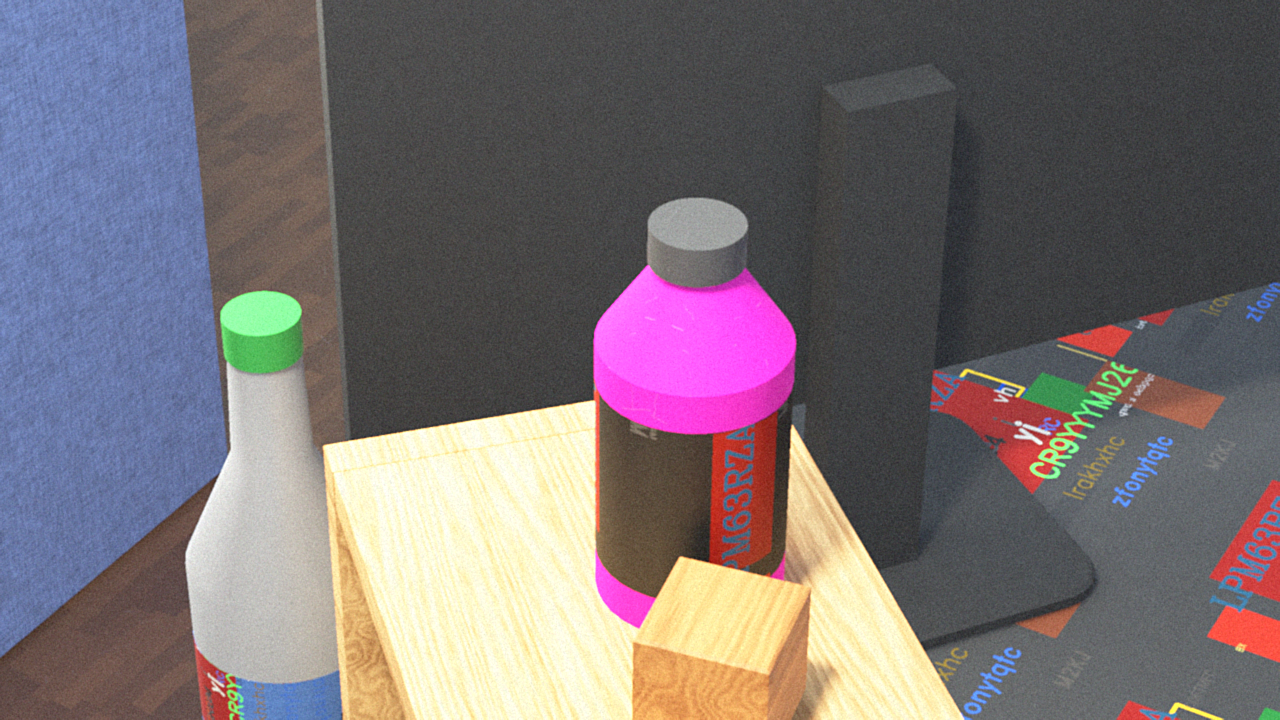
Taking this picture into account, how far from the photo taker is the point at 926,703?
84.1 centimetres

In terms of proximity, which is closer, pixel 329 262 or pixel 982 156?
pixel 982 156

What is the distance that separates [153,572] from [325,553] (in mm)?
1687

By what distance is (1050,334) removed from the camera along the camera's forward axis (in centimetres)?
135.6

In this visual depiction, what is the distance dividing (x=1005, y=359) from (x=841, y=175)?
13.60 inches

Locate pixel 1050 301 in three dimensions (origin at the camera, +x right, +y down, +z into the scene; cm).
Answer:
(20.4, -2.9, 134.3)

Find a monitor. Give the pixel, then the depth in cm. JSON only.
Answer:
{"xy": [849, 194], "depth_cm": 121.7}

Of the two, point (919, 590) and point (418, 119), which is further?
point (919, 590)

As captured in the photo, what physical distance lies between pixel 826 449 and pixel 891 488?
1.96 inches

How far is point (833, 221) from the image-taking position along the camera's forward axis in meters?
1.232

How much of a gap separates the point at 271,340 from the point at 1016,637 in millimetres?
477

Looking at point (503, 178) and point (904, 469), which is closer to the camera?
point (503, 178)

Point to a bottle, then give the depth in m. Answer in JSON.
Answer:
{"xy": [266, 536], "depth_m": 1.047}

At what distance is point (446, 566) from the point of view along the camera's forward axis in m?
0.894

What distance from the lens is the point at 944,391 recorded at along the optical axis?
1502 mm

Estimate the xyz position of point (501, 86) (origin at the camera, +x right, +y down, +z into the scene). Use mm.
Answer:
(-58, -115, 1142)

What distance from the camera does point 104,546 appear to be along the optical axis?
2684 millimetres

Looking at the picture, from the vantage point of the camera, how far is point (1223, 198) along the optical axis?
1355 mm

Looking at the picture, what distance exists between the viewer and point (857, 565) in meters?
0.896
